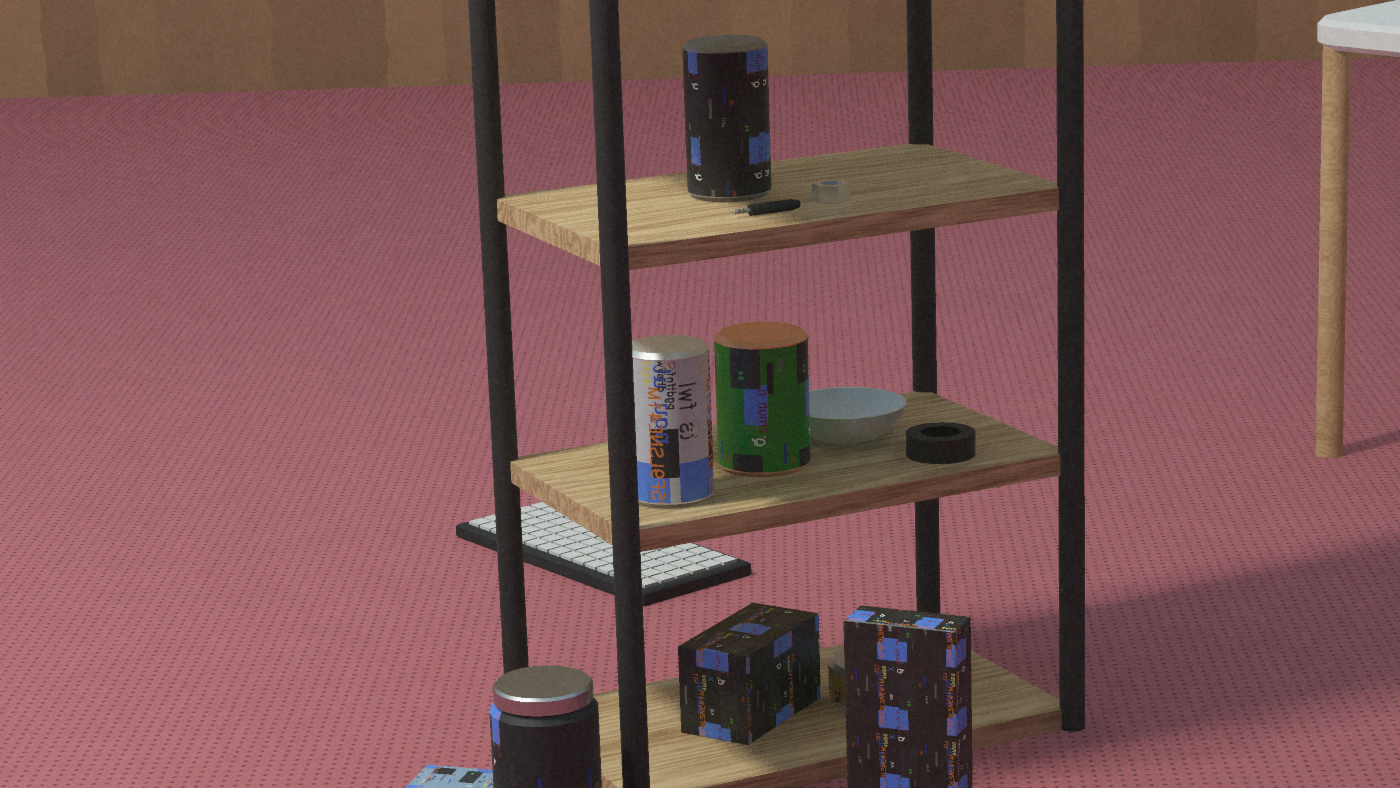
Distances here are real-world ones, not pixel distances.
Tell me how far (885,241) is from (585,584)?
1514 mm

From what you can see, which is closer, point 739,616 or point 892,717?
point 892,717

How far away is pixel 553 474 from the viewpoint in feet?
8.218

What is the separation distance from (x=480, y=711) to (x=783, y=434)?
393 millimetres

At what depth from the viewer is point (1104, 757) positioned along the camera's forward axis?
2509 millimetres

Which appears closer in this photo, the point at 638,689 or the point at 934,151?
the point at 638,689

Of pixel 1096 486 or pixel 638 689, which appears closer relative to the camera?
pixel 638 689

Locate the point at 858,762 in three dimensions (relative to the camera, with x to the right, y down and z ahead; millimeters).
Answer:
(120, 279, 2381)

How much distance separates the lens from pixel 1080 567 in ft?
8.304

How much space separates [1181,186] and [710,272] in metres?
0.848

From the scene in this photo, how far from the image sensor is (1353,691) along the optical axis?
2.633 meters

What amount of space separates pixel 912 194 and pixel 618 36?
31.6cm

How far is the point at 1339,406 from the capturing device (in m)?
3.282

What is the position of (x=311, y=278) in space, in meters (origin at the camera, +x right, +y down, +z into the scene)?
(-0.529, -0.157, 4.286)

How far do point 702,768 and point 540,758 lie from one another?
205 mm

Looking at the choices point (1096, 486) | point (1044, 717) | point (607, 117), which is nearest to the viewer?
point (607, 117)

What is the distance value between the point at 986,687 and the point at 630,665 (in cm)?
38.9

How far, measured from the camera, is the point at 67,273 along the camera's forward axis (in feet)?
14.333

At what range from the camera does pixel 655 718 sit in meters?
2.578

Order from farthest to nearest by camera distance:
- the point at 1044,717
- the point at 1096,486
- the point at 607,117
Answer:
the point at 1096,486
the point at 1044,717
the point at 607,117

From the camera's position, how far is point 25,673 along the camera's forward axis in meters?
2.787

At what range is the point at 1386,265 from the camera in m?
4.144

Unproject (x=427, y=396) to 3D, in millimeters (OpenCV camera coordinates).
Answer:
(-317, 3, 3662)
